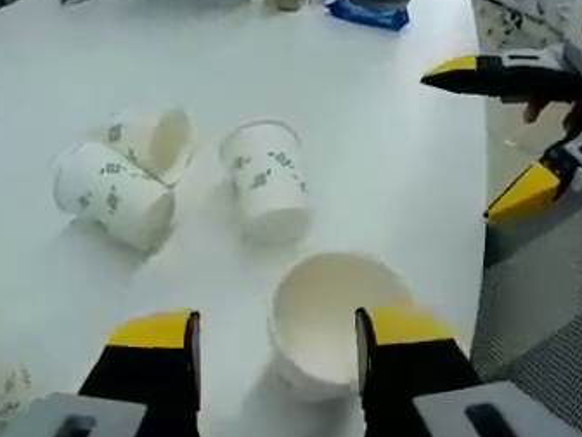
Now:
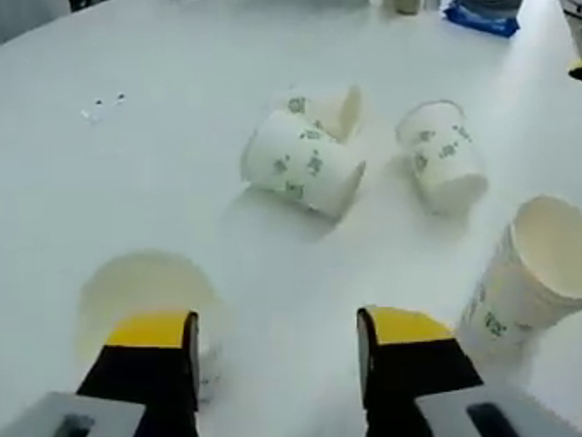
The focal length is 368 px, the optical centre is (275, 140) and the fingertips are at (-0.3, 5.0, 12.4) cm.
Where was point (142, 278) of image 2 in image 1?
out of view
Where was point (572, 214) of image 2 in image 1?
[364, 264]
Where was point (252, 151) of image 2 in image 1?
[60, 187]
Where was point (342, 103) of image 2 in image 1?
[153, 130]
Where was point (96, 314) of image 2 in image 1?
out of view
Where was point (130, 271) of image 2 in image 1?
out of view
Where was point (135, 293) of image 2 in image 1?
out of view
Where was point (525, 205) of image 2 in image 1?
[304, 261]
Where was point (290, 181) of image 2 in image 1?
[94, 216]
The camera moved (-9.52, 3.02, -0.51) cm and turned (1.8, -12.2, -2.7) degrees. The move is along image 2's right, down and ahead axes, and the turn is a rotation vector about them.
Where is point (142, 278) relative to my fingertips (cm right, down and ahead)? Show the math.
Same point in image 1: out of view, so can't triangulate
Depth ≈ 16.0 cm
Right of the camera ≈ -6.4 cm
Down from the camera ≈ 6.6 cm
From the fingertips = (right, down, depth) - fingertips = (-6.4, 6.6, 16.0) - (-0.3, 5.0, 12.4) = (-6.1, 1.6, 3.6) cm
Is that point where the fingertips would close? no
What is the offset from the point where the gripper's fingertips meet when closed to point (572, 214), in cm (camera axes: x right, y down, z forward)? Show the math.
Same point in image 1: (364, 264)
Lens distortion: too large to triangulate
Depth ≈ 16.7 cm
Right of the camera ≈ 18.2 cm
Down from the camera ≈ 4.5 cm
From the fingertips = (right, down, depth) - fingertips = (18.2, 4.5, 16.7) - (-0.3, 5.0, 12.4) = (18.5, -0.5, 4.3) cm
Is that point where the fingertips would close? no
